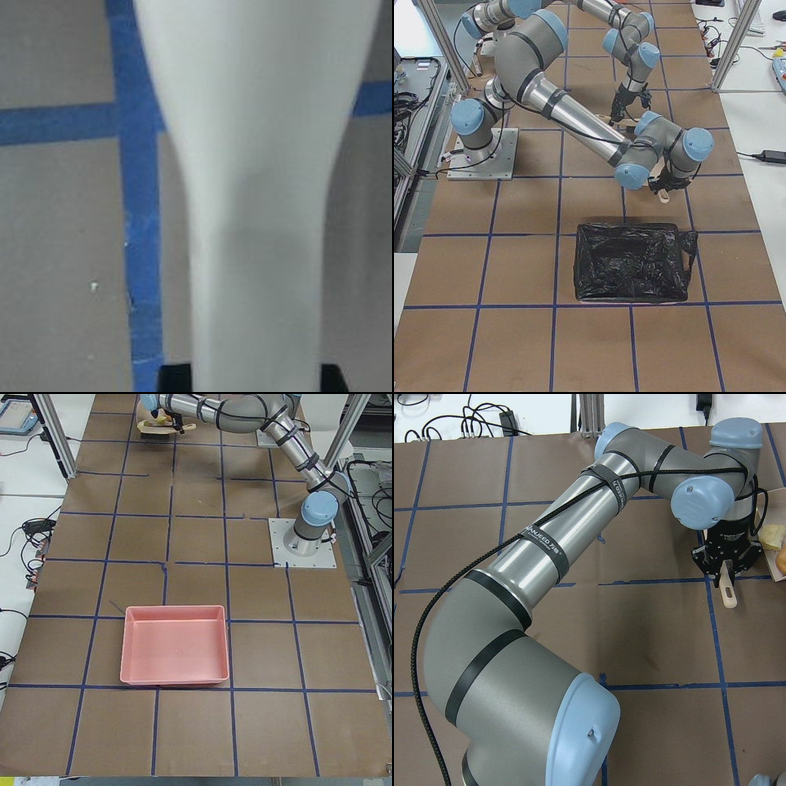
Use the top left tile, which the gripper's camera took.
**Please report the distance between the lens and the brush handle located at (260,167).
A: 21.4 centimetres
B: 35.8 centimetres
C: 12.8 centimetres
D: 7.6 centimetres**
C

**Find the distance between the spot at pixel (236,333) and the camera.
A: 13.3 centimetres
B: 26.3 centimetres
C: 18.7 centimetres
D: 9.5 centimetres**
A

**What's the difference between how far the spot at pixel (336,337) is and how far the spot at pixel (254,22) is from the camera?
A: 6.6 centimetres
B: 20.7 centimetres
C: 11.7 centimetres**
C

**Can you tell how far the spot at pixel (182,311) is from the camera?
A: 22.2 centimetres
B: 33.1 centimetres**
A

